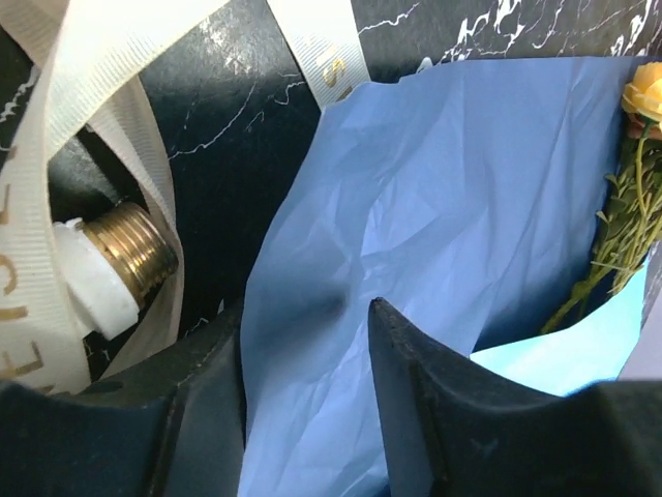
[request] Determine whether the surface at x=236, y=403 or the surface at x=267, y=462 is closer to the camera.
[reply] The surface at x=236, y=403.
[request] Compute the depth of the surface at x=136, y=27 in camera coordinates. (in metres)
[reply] Roughly 0.088 meters.
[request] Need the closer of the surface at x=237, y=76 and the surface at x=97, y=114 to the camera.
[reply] The surface at x=97, y=114.
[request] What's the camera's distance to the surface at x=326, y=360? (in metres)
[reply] Roughly 0.166 meters.
